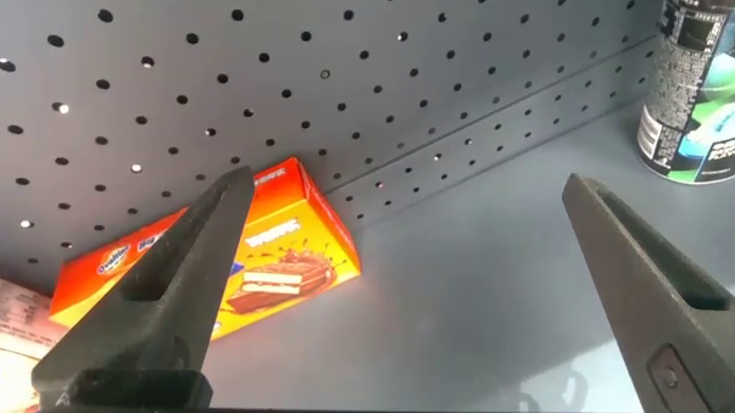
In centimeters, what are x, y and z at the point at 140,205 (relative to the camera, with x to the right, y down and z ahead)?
(-14.3, -0.1, 25.6)

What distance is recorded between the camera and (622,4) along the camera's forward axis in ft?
0.826

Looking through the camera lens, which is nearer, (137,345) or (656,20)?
(137,345)

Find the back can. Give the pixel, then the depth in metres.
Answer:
(706,93), 0.216 metres

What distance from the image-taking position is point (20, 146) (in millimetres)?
206

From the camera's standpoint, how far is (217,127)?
0.234 m

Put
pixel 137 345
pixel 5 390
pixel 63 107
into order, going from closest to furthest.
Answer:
pixel 137 345 < pixel 63 107 < pixel 5 390

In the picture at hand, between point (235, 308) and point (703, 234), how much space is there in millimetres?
319

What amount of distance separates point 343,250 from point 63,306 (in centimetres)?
17.3

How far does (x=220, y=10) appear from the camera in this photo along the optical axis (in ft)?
0.620

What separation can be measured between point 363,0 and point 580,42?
157 mm

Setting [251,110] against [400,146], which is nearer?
[251,110]

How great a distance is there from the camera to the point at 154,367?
73 mm

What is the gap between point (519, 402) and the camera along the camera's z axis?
0.224 meters

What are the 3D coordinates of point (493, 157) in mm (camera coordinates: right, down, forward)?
(103, -40, 322)

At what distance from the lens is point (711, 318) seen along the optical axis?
2.86 inches

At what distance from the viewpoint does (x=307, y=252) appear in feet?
0.880

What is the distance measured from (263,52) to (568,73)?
8.33 inches
